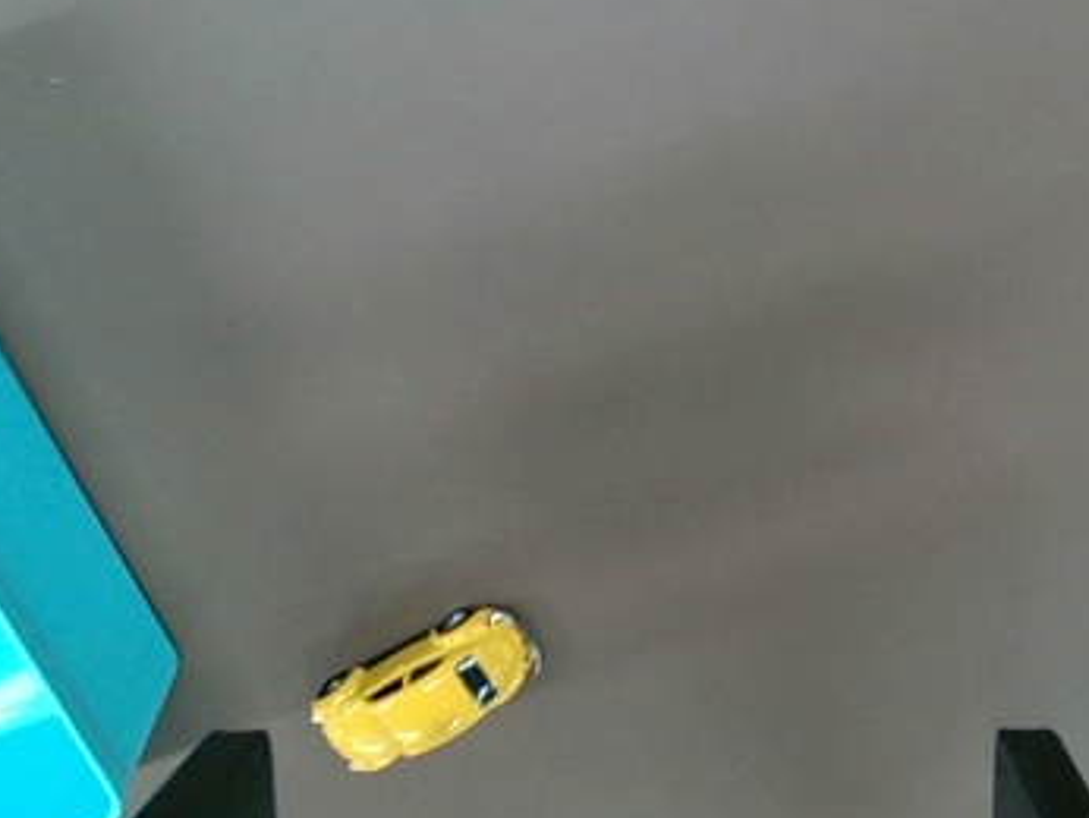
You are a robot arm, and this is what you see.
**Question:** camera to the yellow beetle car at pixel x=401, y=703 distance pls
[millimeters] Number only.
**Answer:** 554

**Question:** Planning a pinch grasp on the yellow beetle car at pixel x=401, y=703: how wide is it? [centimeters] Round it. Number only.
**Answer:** 5

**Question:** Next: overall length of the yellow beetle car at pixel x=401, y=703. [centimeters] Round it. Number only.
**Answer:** 10

